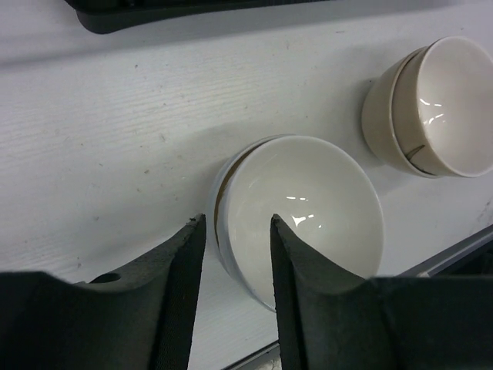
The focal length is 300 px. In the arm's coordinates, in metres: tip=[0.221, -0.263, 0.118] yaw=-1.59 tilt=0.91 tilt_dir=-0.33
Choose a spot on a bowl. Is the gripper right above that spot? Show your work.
Bowl: at (309, 208)
Spot straight below the gripper: (218, 230)
Offset right in the image ≈ 0.084 m
Offset up in the image ≈ 0.010 m
Image right, in the arm's axes = (cos(yaw), sin(yaw)) = (cos(-1.59), sin(-1.59)) = (-0.019, -1.000)
Image up, in the arm's axes = (-sin(yaw), cos(yaw)) = (1.000, -0.019)
Move = offset right · image right + offset up · image up = 0.084 · (-0.019, -1.000) + 0.010 · (1.000, -0.019) = (0.008, -0.084) m
Target = tip + move = (0.221, -0.263) + (0.008, -0.084) = (0.229, -0.347) m
Length of the move = √(0.008² + (-0.084)²) = 0.084 m
Lined up (within 0.02 m)? 0.084 ≥ 0.02, so no
